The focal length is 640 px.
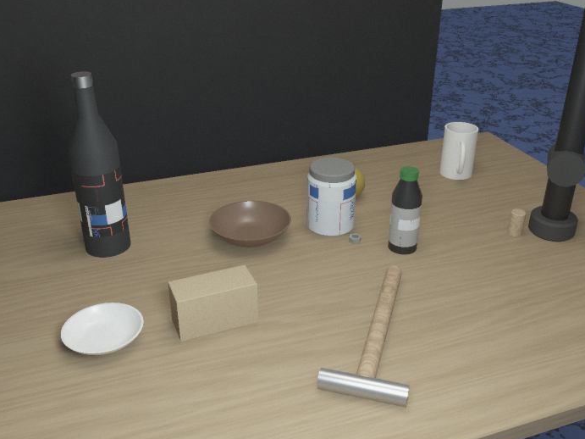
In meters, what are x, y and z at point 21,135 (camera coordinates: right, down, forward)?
(-0.628, -0.195, 1.484)

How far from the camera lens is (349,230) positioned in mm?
1137

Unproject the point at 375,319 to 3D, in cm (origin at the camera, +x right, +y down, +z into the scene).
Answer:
(11.5, 13.8, 89.1)

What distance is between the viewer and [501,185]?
1.317 m

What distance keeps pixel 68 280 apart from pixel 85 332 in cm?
14.8

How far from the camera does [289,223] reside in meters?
1.104

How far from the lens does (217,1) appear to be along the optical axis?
1495 mm

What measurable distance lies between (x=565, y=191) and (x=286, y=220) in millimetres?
478

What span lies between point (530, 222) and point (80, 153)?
775 millimetres

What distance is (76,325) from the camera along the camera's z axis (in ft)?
2.939

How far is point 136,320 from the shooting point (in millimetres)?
901

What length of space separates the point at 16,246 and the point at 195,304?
42.6 cm

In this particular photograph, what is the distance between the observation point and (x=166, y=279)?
101.8 cm

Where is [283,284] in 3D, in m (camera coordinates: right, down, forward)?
(-0.015, 0.102, 1.006)

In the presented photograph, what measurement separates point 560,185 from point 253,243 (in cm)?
52.3

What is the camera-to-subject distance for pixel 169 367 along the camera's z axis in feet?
2.756

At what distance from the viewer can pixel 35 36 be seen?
4.587 ft

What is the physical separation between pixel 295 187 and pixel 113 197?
404 mm
